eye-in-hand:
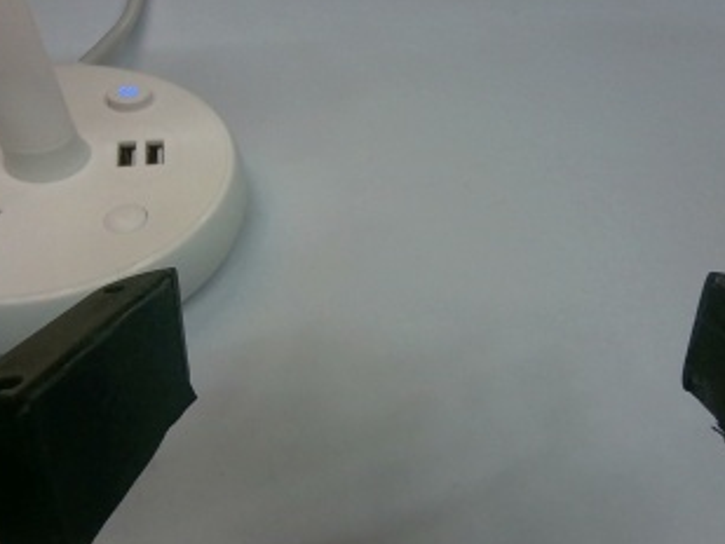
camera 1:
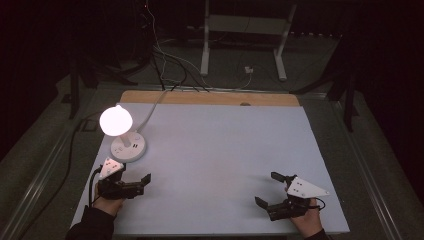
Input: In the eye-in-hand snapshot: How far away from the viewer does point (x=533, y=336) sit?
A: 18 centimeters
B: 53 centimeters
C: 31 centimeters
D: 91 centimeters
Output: A
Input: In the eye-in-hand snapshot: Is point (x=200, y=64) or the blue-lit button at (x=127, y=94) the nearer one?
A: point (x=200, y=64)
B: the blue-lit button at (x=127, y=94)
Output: B
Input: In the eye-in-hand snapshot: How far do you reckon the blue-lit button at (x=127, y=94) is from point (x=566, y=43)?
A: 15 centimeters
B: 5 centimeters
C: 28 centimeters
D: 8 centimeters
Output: C
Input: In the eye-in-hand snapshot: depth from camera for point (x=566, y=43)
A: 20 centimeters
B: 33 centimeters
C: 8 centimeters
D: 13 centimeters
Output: B
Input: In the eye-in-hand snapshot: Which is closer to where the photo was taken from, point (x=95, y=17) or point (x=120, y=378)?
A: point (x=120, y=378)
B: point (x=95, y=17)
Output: A
